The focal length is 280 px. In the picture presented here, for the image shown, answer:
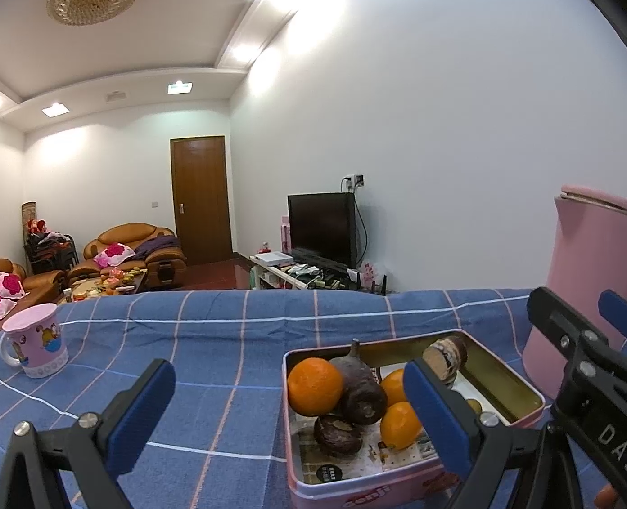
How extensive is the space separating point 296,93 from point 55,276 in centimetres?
329.2

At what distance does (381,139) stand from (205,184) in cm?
338.6

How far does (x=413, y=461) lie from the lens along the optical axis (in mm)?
155

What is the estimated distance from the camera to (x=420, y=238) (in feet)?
4.348

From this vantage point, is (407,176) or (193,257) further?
(193,257)

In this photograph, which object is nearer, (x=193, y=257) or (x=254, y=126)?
(x=254, y=126)

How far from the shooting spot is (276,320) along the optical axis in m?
0.319

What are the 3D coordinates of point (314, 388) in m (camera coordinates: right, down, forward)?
(0.002, 0.097, 0.185)

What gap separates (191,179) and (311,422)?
4.394 m

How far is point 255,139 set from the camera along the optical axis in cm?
312.1

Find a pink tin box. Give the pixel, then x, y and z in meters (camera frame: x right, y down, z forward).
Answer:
(367, 499), at (0.034, 0.132, 0.105)

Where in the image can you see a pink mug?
(37, 340)

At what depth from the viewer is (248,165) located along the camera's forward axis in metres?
3.468

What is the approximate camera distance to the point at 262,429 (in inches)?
7.80

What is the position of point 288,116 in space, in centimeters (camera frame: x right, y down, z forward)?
(-20.3, -129.4, 234.5)

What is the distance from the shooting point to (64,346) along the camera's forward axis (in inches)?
10.31

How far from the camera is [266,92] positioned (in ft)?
8.870

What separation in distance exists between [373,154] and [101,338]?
1.565 metres

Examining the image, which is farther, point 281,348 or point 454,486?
point 281,348
